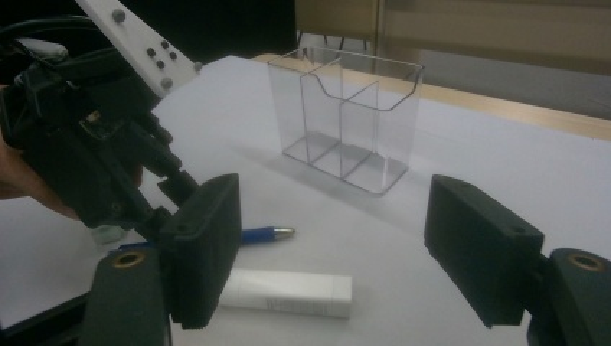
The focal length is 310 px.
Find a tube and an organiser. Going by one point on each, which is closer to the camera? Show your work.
Tube: pixel (288, 293), depth ~ 19.2 cm
Organiser: pixel (346, 114), depth ~ 25.3 cm
Comparison: 19.2 < 25.3
Closer: tube
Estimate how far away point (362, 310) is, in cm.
20.1
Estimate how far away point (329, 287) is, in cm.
19.3
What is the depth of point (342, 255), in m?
0.24
